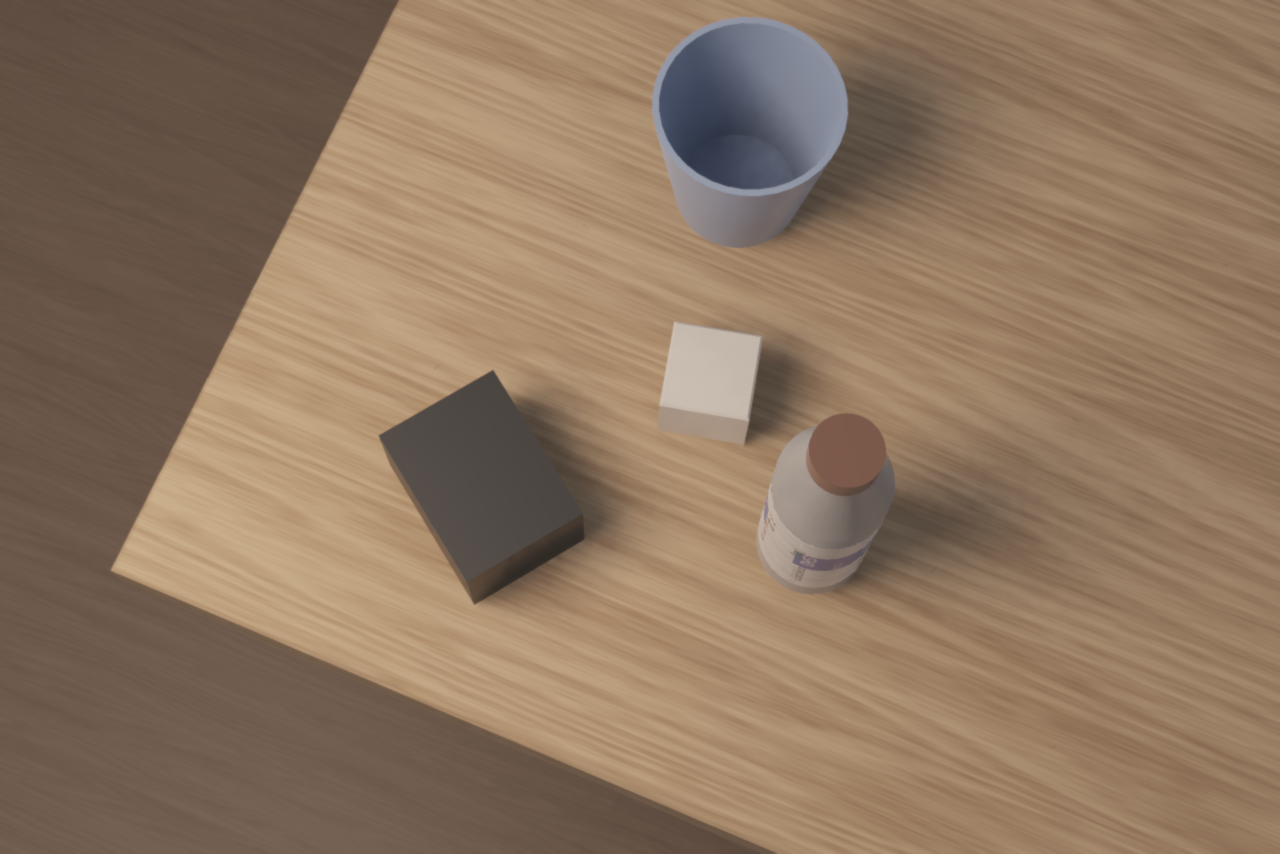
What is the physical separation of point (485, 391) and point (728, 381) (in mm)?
109

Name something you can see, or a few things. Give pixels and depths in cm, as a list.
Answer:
- cup (747, 126): 97.6 cm
- cube (709, 383): 90.8 cm

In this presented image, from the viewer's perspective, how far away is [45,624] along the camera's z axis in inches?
62.95

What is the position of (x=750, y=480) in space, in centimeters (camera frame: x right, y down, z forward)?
(5.1, 2.5, 93.8)

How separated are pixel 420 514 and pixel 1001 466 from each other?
0.270 meters

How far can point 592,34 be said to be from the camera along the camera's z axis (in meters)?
1.002

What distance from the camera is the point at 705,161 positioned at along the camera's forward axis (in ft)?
3.212

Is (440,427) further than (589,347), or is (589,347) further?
(589,347)

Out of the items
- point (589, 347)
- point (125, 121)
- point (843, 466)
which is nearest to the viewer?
point (843, 466)

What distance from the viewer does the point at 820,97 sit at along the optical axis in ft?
3.005

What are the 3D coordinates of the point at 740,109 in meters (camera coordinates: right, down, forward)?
(0.048, -0.151, 0.963)

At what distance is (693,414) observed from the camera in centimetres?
91.0

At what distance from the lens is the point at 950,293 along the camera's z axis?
0.966 meters

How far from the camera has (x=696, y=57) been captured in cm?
91.2

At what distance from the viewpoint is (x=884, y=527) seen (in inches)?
36.71

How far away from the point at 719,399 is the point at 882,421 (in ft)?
0.290

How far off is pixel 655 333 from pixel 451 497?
13.9cm

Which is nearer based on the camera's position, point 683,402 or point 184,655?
point 683,402
